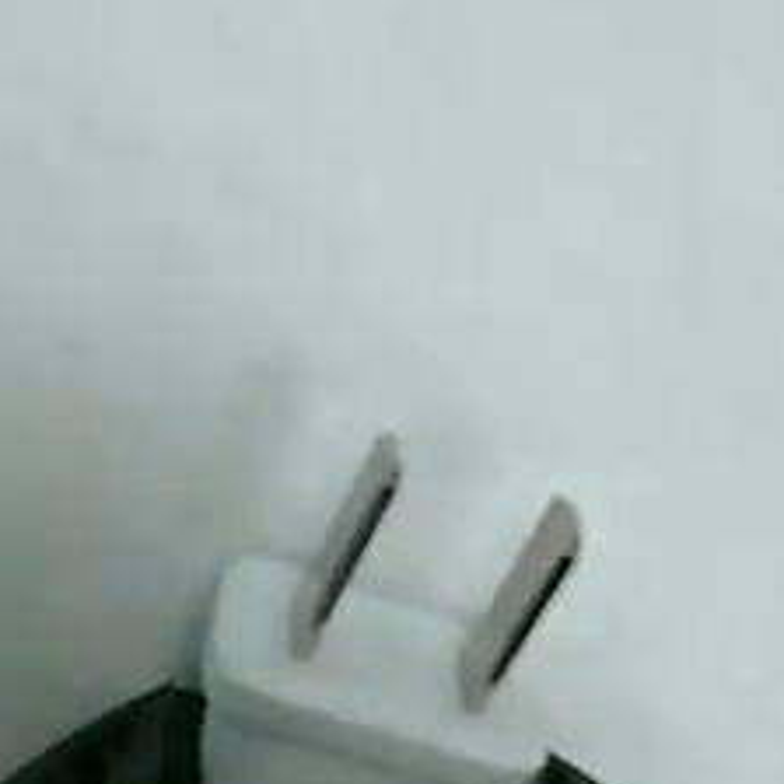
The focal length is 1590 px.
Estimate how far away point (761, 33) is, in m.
0.110
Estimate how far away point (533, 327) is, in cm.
11.9
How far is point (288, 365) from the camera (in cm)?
12.2
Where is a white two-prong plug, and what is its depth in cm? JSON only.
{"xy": [362, 722], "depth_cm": 11.3}
